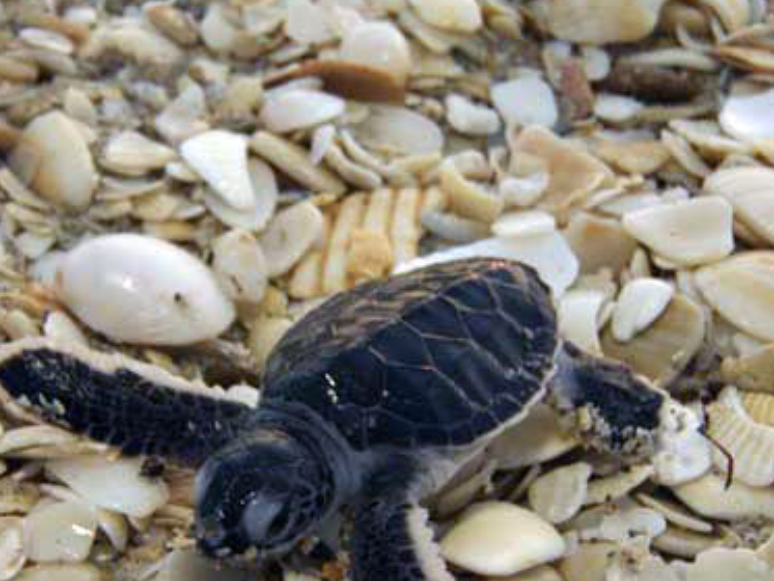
Taking its longest dimension, the turtle shell at (422,355) measures about 4.8 cm.
